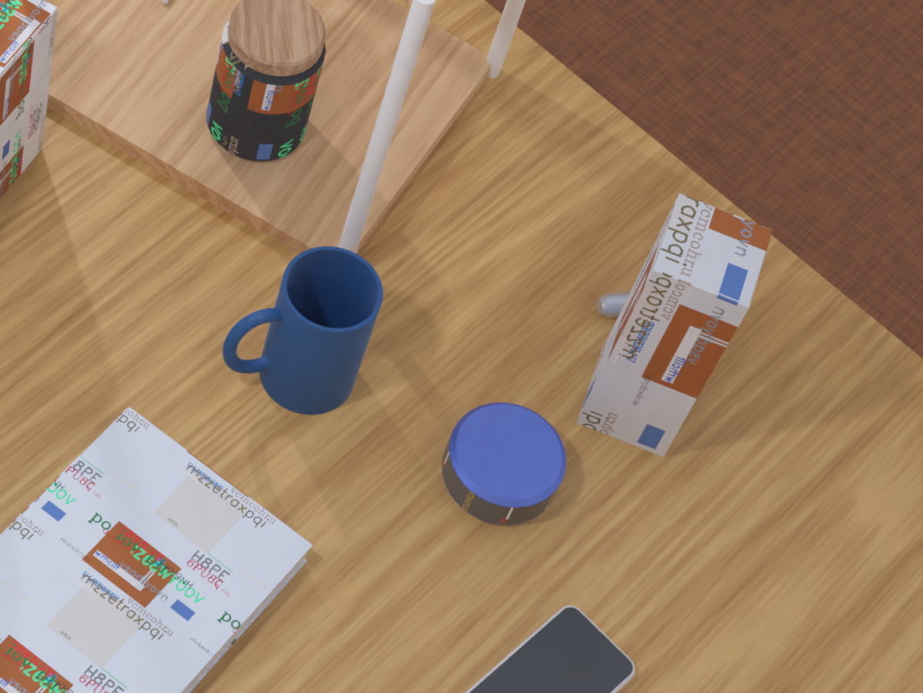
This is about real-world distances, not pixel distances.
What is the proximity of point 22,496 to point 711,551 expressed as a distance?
0.491 meters

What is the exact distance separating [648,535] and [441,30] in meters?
0.457

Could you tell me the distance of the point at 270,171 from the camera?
180.9 cm

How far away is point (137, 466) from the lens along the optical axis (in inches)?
64.69

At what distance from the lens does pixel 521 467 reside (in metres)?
1.695

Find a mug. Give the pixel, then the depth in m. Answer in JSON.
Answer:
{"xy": [306, 349], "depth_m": 1.652}

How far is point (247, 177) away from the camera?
5.912ft

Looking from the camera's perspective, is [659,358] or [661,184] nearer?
[659,358]

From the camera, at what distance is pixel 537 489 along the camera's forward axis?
168.9 centimetres

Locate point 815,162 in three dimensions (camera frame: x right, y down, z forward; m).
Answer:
(0.410, -0.212, 2.783)

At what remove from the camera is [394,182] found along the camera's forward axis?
182.9cm

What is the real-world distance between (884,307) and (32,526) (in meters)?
1.338

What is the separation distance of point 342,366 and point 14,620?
0.287m

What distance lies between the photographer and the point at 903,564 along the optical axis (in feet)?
5.783

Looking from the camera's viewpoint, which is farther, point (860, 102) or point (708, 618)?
point (860, 102)

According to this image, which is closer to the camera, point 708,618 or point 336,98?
point 708,618

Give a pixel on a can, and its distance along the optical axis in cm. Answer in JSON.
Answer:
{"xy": [503, 463], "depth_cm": 169.4}

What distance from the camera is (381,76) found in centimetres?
188.1

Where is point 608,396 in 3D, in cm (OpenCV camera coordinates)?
(10.5, 3.6, 172.9)
